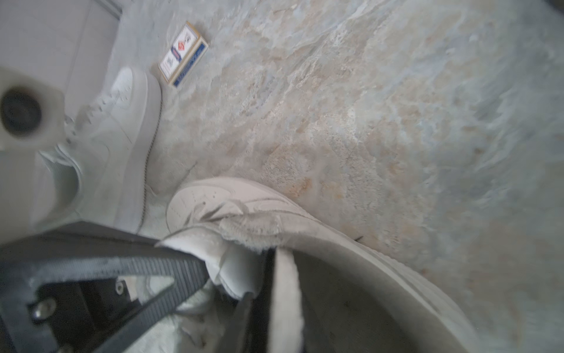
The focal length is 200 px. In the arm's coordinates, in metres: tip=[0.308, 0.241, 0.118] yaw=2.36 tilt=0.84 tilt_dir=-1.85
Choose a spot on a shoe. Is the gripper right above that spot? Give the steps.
Shoe: at (97, 164)
Going straight down, the gripper lands at: (327, 272)
Offset right in the picture ≈ -0.289 m
Offset up in the picture ≈ 0.118 m
Picture right, in the arm's axes = (cos(yaw), sin(yaw)) = (cos(2.36), sin(2.36)) = (-0.710, 0.704)
Picture up, in the arm's axes = (-sin(yaw), cos(yaw)) = (-0.704, -0.710)
Move = offset right × picture right + offset up × picture up = -0.289 × (-0.710, 0.704) + 0.118 × (-0.704, -0.710) = (0.122, -0.287) m
Target = tip + move = (0.308, 0.241) + (0.122, -0.287) = (0.430, -0.046) m
Distance to move = √(0.122² + (-0.287)²) = 0.312 m
Lined up (within 0.02 m)? 0.312 ≥ 0.02, so no
